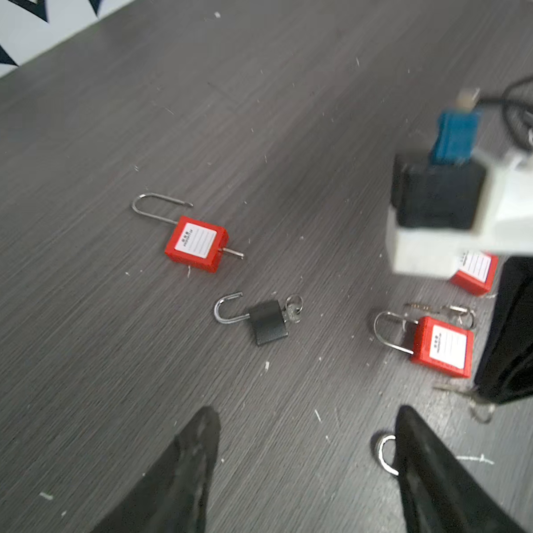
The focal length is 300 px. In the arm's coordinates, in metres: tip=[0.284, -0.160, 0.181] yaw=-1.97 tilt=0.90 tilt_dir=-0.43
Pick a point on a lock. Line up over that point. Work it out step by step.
Lock: at (267, 317)
Spot straight below the gripper: (292, 411)
Offset right in the picture ≈ -0.023 m
Offset up in the picture ≈ 0.071 m
Picture right, in the arm's axes = (cos(yaw), sin(yaw)) = (cos(-1.97), sin(-1.97)) = (-0.389, -0.921)
Picture up, in the arm's axes = (-sin(yaw), cos(yaw)) = (0.921, -0.389)
Move = offset right × picture right + offset up × picture up = -0.023 × (-0.389, -0.921) + 0.071 × (0.921, -0.389) = (0.074, -0.006) m
New position = tip + move = (0.284, -0.160) + (0.074, -0.006) = (0.358, -0.166) m
Length of the move = √(0.074² + (-0.006)²) = 0.074 m
Lined up before moving (within 0.02 m)? 0.074 ≥ 0.02, so no
